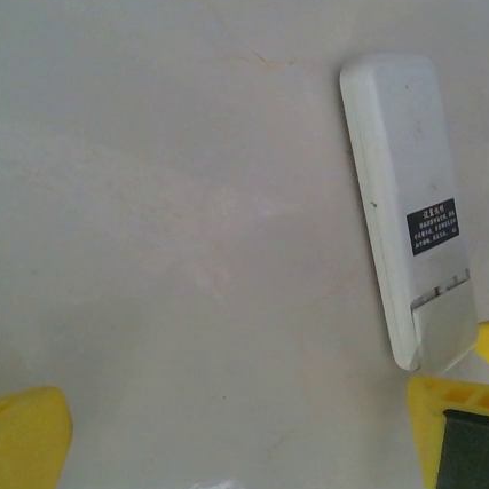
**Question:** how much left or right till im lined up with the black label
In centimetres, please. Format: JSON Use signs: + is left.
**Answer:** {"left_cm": -6.1}

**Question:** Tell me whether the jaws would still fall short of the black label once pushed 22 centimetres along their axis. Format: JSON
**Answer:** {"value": false}

